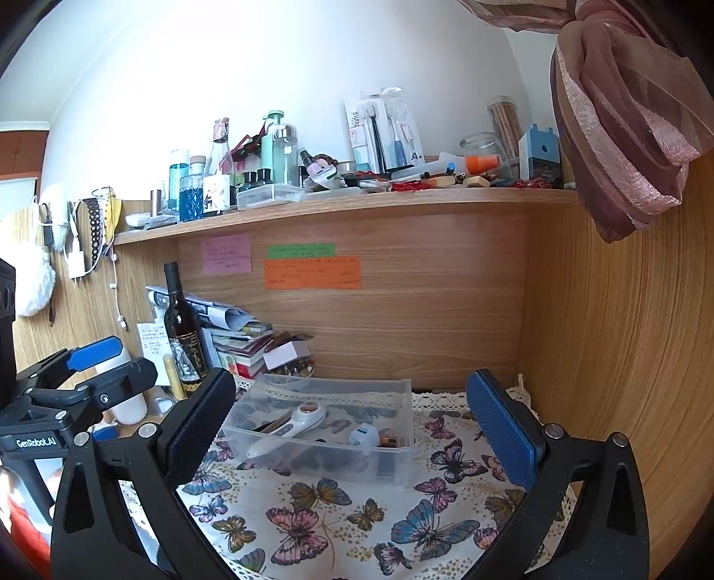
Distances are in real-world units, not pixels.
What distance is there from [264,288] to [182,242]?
0.28 metres

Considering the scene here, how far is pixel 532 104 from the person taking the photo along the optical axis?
355 millimetres

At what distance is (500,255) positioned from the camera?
0.44 metres

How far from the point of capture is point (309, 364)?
54.4cm

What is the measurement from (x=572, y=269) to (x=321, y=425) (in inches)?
17.47

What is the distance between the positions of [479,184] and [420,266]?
250mm

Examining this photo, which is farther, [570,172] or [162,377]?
[162,377]

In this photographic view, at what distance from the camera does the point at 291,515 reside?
24.6cm

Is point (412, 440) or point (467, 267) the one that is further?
point (467, 267)

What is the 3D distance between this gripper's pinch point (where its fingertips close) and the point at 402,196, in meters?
0.20

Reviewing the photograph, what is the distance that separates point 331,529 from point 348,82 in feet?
2.43

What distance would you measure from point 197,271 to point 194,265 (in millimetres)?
18

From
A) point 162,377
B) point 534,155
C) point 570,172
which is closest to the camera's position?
point 570,172

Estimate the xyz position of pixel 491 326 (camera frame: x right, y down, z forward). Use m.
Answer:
(0.270, 0.059, 0.478)

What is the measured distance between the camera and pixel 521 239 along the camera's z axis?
0.42 m

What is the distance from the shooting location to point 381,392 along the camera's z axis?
46.3 centimetres

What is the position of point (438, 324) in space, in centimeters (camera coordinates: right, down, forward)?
(16.8, 5.3, 50.5)

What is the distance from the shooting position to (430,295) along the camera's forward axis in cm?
49.7

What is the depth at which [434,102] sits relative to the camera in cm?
42.0

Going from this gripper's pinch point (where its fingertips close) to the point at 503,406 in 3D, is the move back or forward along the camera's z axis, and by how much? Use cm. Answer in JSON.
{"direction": "back", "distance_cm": 5.1}

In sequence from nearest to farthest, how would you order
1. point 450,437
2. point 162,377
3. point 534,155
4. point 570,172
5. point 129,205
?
point 570,172, point 534,155, point 450,437, point 129,205, point 162,377

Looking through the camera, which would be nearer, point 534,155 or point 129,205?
point 534,155

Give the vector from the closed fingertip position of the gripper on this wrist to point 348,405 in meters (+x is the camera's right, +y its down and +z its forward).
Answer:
(-0.006, 0.165, 0.349)

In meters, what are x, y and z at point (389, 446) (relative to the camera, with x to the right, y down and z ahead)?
(0.056, 0.217, 0.353)

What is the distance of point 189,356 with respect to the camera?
1.424ft

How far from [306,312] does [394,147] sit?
1.200ft

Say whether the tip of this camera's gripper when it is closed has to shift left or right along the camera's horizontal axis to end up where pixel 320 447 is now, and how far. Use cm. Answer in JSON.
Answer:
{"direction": "left", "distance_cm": 3.7}
